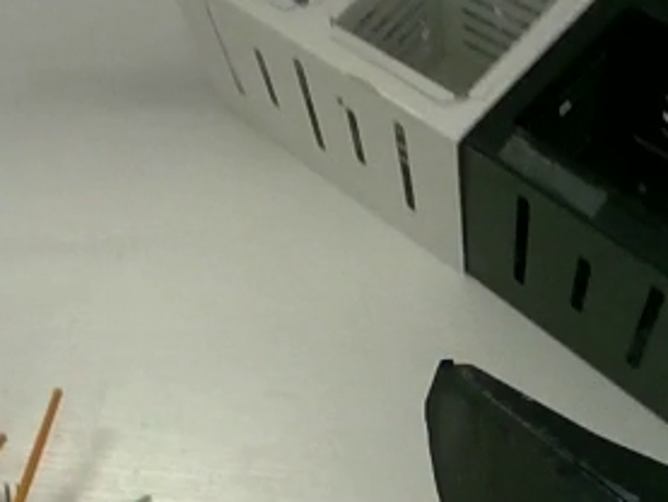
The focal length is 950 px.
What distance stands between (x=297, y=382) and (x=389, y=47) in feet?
0.579

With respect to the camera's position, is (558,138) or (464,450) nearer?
(464,450)

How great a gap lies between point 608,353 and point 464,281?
86 millimetres

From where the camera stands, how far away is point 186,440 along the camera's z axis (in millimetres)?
489

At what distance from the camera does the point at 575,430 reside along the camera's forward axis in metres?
0.115

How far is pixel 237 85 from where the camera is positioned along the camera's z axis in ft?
1.768

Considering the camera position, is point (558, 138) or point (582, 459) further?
point (558, 138)

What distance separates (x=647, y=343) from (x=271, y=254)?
204 millimetres

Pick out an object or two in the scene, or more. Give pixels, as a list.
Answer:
- white caddy (377, 37)

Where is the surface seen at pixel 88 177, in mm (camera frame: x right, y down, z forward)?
(-153, -46, 576)

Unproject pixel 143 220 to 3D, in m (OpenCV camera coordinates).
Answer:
(-0.113, -0.018, 0.556)

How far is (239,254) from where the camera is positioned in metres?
0.537

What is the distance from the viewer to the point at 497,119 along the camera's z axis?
15.82 inches

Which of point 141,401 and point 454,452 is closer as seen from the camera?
point 454,452

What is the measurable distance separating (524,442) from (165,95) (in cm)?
51.9

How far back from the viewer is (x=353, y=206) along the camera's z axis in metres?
0.542

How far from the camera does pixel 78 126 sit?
1.955 feet

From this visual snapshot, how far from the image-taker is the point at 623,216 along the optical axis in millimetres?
375
